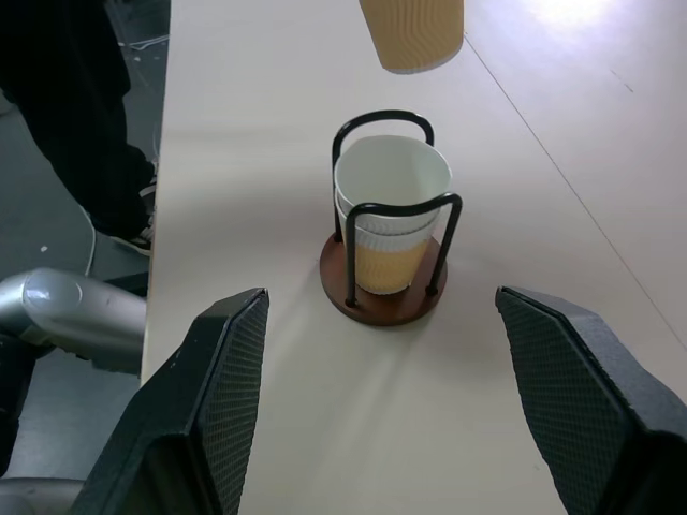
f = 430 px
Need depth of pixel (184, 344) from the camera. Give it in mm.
73 mm.
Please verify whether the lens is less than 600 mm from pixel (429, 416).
Yes.
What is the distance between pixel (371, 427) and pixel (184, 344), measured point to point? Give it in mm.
250 mm.
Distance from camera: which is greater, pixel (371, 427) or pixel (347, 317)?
Pixel (347, 317).
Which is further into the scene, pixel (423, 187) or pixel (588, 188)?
Pixel (588, 188).
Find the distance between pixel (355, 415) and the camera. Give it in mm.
298 mm.
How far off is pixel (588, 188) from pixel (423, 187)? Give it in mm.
235 mm.
